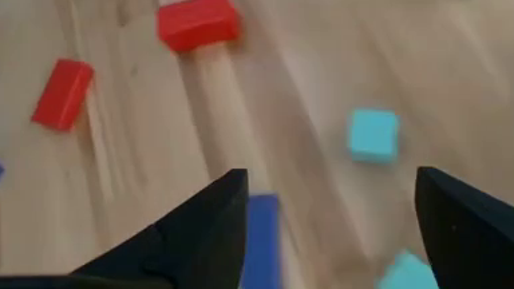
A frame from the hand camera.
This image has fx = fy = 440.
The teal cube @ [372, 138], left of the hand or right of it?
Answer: Right
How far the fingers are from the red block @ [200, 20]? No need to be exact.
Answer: Approx. 27 cm
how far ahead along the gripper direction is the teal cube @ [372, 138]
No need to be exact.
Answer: Approx. 17 cm
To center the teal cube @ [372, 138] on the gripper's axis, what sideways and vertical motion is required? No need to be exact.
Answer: 4 cm to the right and 6 cm down
